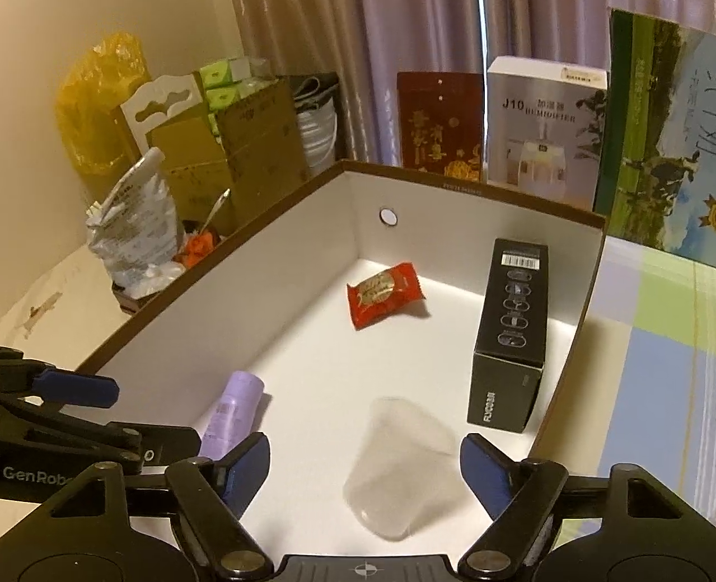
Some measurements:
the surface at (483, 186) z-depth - 32.0 centimeters
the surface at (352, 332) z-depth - 37.5 centimeters
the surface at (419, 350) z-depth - 34.8 centimeters
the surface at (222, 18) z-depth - 150.2 centimeters
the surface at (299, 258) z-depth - 37.8 centimeters
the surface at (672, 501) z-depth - 5.8 centimeters
